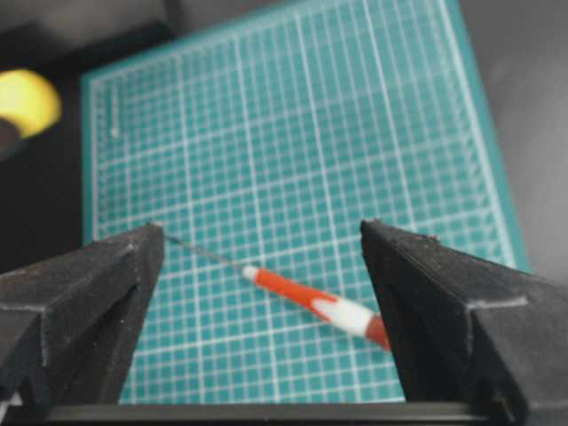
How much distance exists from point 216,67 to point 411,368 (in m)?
0.359

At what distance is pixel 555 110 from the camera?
1.170 feet

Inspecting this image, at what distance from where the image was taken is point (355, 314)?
1.103ft

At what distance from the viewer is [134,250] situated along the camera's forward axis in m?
0.127

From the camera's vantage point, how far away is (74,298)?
0.093 meters

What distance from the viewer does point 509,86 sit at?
370 mm

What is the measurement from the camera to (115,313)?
0.131 metres

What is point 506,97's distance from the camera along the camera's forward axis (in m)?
0.368

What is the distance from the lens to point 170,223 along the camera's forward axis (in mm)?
416

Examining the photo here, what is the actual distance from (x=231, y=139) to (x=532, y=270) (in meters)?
0.223

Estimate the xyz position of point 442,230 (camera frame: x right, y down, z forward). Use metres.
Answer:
(0.106, 0.013, 0.354)

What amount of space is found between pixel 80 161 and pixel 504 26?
338 millimetres

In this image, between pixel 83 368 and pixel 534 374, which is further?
pixel 83 368

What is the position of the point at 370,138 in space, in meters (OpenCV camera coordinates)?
(0.067, -0.048, 0.387)

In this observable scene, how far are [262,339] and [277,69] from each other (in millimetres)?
200

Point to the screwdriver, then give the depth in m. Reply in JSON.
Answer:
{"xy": [311, 300], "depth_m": 0.348}

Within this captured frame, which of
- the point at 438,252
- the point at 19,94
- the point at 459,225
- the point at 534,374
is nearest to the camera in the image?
the point at 534,374

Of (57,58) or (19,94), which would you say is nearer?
(19,94)
